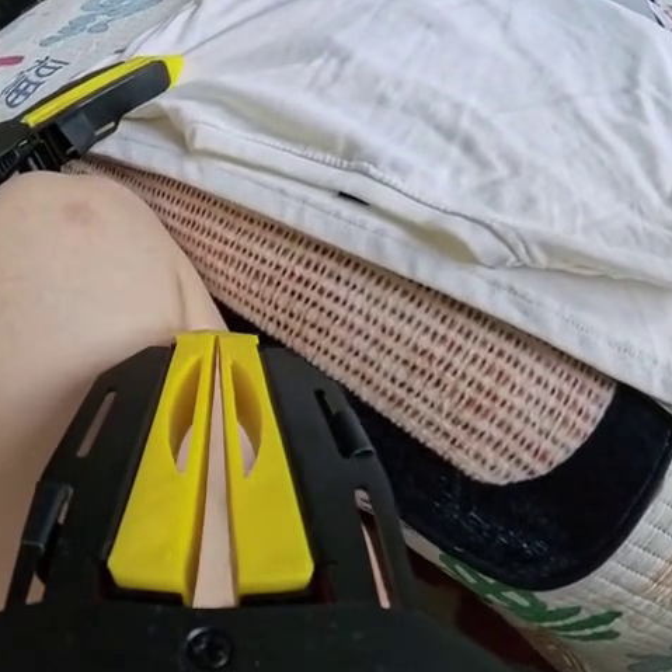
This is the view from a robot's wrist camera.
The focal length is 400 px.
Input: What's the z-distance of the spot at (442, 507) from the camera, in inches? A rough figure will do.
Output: 9 inches
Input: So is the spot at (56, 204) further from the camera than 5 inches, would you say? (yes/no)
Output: yes
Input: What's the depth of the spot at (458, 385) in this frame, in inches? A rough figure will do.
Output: 9 inches
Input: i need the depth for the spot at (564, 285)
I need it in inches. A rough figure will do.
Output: 8 inches
